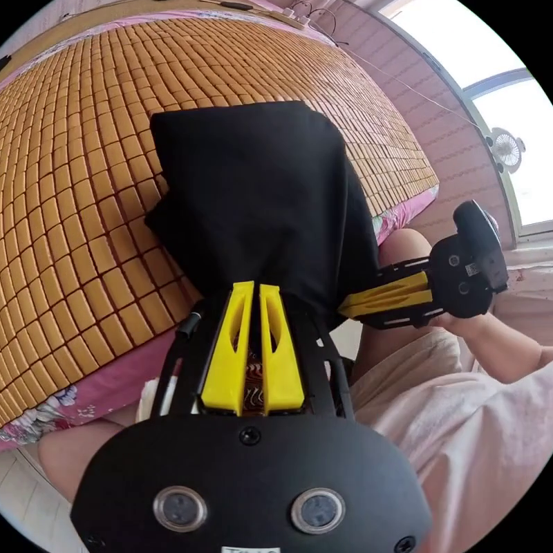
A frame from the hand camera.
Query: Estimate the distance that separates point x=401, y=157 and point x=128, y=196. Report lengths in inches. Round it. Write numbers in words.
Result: Thirty-one inches
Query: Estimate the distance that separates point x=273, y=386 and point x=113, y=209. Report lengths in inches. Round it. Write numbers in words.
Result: Ten inches
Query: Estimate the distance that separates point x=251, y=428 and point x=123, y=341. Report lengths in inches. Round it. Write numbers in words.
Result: Eight inches
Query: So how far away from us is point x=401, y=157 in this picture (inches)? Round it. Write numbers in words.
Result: Twenty-one inches
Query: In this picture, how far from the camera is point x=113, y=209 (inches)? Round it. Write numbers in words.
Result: Seven inches
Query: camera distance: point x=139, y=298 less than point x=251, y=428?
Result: No
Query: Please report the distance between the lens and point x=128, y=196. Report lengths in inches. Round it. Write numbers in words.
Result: Seven inches
